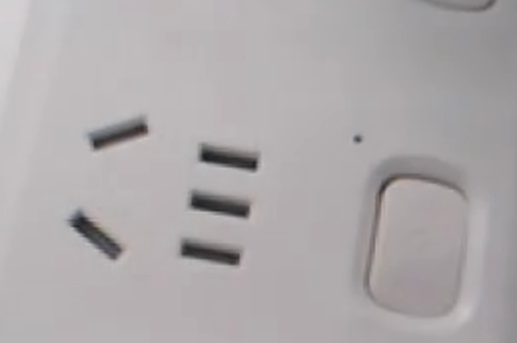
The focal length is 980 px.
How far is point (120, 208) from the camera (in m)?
0.112
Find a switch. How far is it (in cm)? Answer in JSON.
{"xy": [420, 232], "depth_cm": 11.4}
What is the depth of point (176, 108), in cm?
11.5
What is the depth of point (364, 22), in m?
0.119
